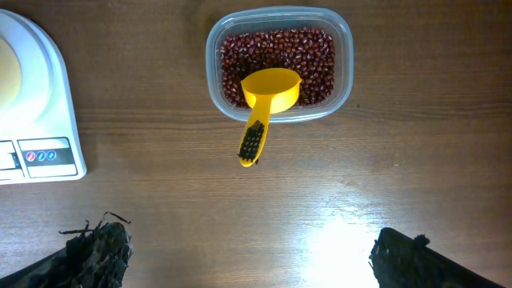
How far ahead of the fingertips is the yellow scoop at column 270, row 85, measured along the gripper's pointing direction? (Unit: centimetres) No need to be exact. Approximately 21 cm.
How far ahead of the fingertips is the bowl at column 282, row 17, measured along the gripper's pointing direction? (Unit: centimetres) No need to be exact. Approximately 24 cm.
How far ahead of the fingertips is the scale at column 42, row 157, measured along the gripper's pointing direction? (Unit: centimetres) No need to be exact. Approximately 24 cm.
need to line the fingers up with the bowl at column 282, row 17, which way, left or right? I'd say right.
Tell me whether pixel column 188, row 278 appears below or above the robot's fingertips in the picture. In the picture, pixel column 188, row 278 is below the robot's fingertips.
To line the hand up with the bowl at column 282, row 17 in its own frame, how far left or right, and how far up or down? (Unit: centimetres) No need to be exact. To center the bowl at column 282, row 17 on the tool axis, the gripper moves 3 cm to the right and 8 cm up.
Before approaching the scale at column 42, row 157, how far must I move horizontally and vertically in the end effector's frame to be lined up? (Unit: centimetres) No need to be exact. It's 29 cm to the left and 9 cm down.
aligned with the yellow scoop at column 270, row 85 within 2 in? Yep.
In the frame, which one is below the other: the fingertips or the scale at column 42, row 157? The fingertips appear below the scale at column 42, row 157 in the frame.
